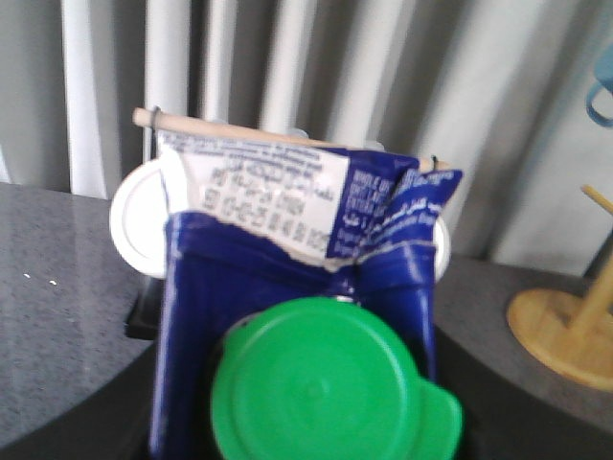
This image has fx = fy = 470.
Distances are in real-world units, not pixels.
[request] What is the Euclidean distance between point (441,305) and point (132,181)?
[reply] 33.6 centimeters
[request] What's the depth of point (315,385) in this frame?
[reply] 6.9 centimeters
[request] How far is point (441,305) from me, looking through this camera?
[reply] 49.7 centimeters
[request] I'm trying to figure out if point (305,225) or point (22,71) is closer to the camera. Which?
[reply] point (305,225)
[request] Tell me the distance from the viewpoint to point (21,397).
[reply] 33.6 centimeters
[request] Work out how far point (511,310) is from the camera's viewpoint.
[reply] 49.7 centimeters
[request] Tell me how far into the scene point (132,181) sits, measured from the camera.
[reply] 32.1 centimeters
